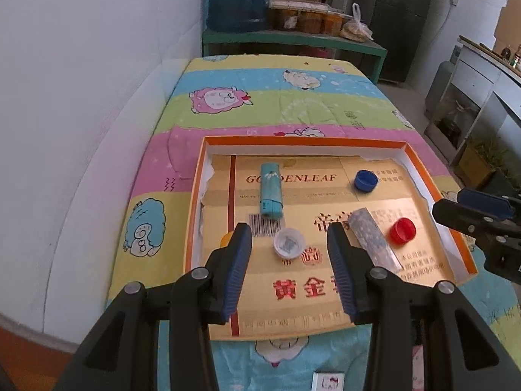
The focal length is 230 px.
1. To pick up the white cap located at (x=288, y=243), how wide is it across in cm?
3.0cm
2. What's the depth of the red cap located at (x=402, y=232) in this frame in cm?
24.3cm
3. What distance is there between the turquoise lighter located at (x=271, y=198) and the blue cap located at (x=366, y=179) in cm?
12.7cm
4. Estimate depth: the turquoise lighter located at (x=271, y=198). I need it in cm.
24.1cm
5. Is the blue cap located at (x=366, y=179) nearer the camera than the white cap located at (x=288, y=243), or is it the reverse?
the white cap
